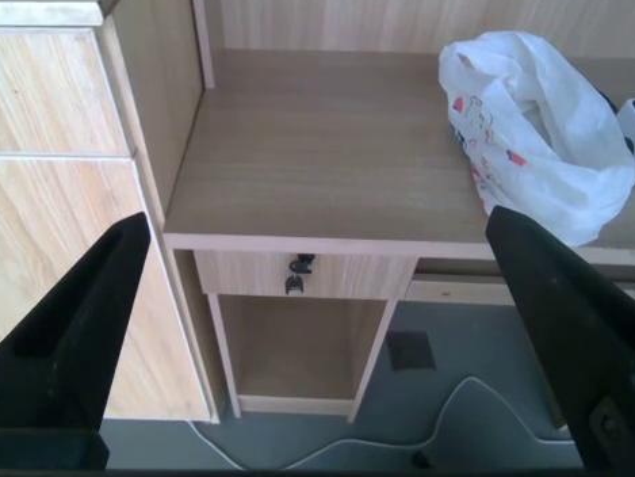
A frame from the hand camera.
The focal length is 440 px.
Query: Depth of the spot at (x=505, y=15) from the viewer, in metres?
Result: roughly 0.80 m
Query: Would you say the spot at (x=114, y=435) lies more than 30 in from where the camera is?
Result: yes
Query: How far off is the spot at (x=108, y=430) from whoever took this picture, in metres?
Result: roughly 1.04 m
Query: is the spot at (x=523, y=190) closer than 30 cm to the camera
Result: no
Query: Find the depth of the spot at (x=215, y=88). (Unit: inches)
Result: roughly 29 in
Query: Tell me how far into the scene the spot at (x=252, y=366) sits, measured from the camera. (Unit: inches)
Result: roughly 41 in
